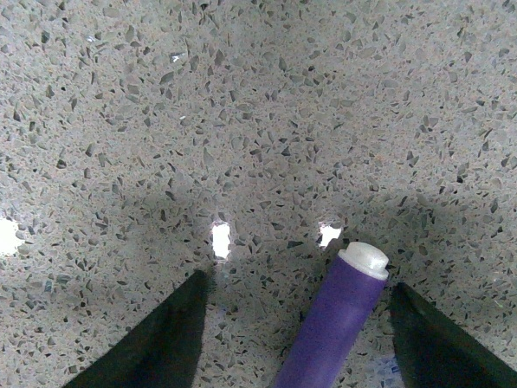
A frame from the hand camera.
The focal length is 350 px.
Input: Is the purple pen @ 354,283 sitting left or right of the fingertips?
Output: Right
